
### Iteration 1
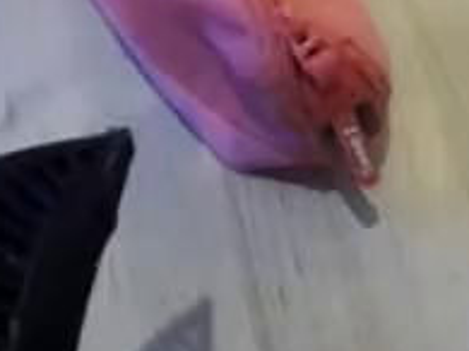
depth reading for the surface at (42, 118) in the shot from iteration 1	35.9 centimetres.
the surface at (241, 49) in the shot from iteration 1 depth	28.3 centimetres.

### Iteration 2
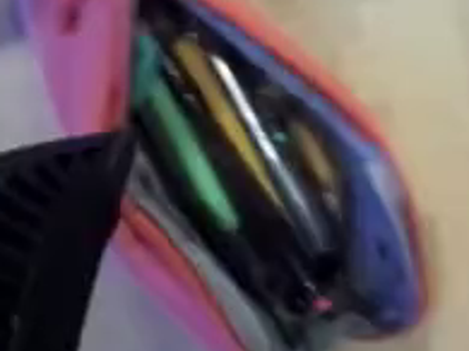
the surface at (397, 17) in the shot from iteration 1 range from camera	36.5 centimetres.

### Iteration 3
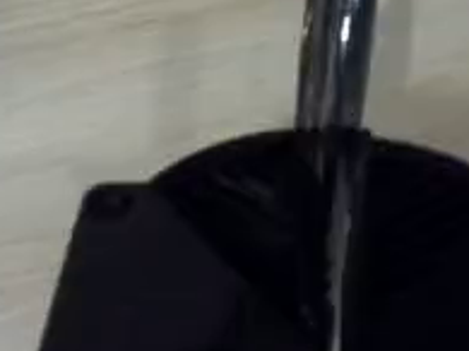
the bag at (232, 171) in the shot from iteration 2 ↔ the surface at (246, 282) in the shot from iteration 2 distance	4.6 centimetres.

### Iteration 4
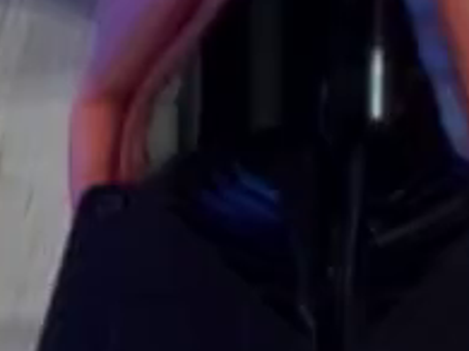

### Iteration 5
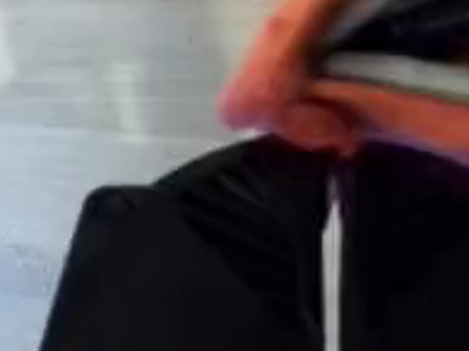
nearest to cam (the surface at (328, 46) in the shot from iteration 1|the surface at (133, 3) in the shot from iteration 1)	The surface at (328, 46) in the shot from iteration 1.
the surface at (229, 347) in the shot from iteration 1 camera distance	33.0 centimetres.

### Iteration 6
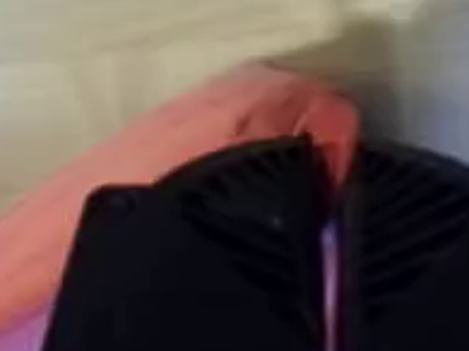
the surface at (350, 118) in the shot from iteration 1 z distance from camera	29.1 centimetres.
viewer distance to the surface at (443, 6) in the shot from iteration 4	17.5 centimetres.
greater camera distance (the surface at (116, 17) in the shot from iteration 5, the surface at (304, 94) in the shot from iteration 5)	The surface at (116, 17) in the shot from iteration 5.
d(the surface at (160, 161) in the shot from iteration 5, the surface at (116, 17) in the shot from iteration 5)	5.2 centimetres.
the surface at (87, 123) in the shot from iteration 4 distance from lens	19.9 centimetres.
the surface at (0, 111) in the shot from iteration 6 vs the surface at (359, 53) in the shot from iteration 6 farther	The surface at (0, 111) in the shot from iteration 6.
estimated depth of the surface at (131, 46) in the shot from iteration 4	19.3 centimetres.
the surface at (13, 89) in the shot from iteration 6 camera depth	32.5 centimetres.
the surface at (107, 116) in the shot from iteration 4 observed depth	19.8 centimetres.
